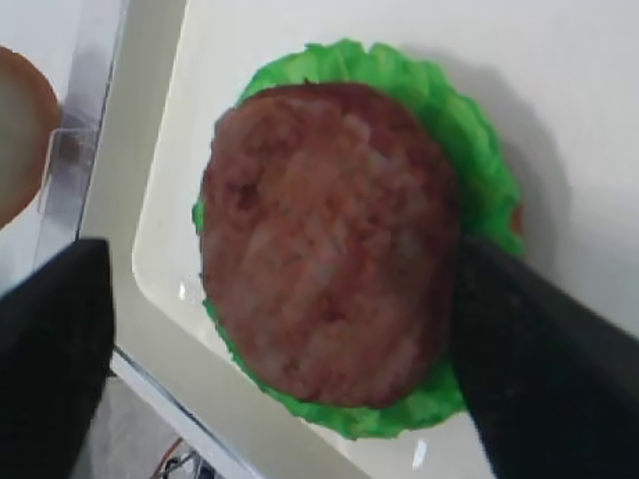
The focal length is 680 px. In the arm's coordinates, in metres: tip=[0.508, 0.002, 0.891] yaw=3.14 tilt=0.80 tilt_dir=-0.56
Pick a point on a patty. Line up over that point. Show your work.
Patty: at (327, 239)
Where the gripper would land: (413, 252)
Gap right in the picture ≈ -0.019 m
Gap up in the picture ≈ 0.003 m
Picture right, in the arm's axes = (cos(yaw), sin(yaw)) = (cos(3.14), sin(3.14)) = (-1.000, 0.002)
Picture up, in the arm's axes = (-sin(yaw), cos(yaw)) = (-0.002, -1.000)
Move = gap right * picture right + gap up * picture up = -0.019 * (-1.000, 0.002) + 0.003 * (-0.002, -1.000) = (0.019, -0.003) m
Target = tip + move = (0.508, 0.002) + (0.019, -0.003) = (0.527, -0.001) m
Length of the move = sqrt(0.019^2 + (-0.003)^2) = 0.019 m
Already lined up (within 0.02 m)? 0.019 < 0.02, so yes
